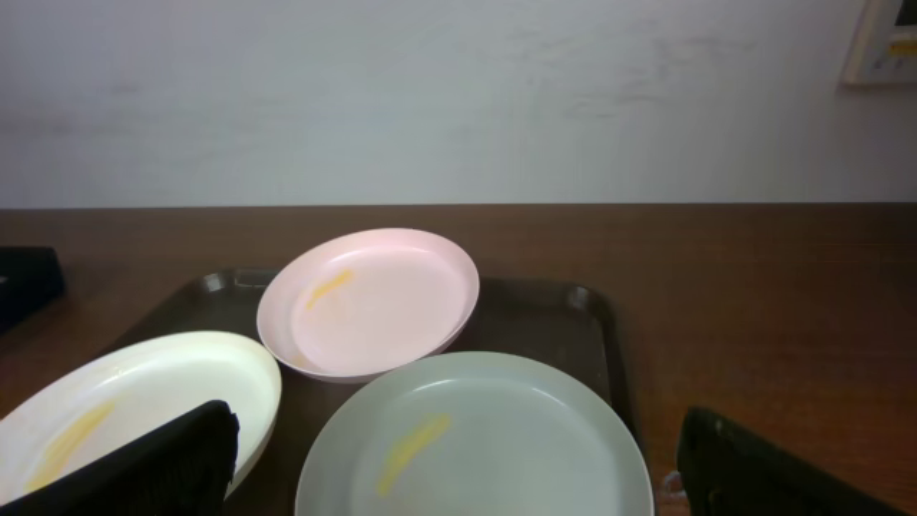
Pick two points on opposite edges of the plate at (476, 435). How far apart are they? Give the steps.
True size ≈ 18.4 cm
Edges: (320, 434), (628, 434)
Apparent size = 628 - 320 = 308 px
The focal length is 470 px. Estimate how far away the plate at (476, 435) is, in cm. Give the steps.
Distance from the camera = focal length × true size / apparent size = 470 × 18.4 / 308 = 28.1 cm
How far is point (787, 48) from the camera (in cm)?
49.6
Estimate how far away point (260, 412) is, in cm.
31.3
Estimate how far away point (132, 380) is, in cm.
35.2
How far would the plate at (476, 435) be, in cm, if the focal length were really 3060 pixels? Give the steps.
Distance from the camera = focal length × true size / apparent size = 3060 × 18.4 / 308 = 182.8 cm
